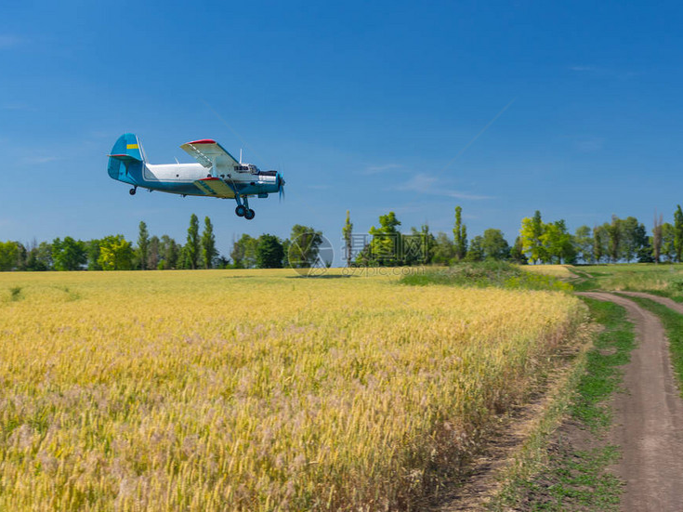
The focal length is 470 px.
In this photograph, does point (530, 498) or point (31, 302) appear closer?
point (530, 498)

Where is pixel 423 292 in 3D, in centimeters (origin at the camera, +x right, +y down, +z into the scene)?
(604, 268, 3421)

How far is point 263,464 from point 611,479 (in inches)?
179

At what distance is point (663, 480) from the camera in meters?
5.88

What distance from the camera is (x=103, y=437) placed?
235 inches

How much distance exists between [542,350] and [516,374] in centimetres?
353

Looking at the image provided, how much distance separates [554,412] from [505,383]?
3.38 ft

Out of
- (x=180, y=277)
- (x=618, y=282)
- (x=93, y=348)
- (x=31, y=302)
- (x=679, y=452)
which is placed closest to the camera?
(x=679, y=452)

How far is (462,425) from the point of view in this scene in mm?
6966

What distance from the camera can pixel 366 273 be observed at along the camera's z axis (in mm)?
77460

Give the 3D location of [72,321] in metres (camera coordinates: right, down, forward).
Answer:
(-9.56, 2.35, 16.97)

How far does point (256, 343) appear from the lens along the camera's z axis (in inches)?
482

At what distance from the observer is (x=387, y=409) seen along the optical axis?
252 inches

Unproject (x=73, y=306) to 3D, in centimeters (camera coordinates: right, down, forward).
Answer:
(-1316, 248, 2353)

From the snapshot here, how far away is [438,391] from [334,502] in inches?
131

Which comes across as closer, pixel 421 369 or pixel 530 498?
pixel 530 498

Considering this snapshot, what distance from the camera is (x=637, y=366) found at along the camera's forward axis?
12.5m

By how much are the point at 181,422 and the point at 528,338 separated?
394 inches

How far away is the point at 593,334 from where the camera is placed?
18171 mm

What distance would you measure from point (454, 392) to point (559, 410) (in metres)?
2.59

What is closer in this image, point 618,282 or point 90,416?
point 90,416

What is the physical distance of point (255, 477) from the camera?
461 centimetres

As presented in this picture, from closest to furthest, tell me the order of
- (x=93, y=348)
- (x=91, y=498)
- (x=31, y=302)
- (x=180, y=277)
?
(x=91, y=498)
(x=93, y=348)
(x=31, y=302)
(x=180, y=277)
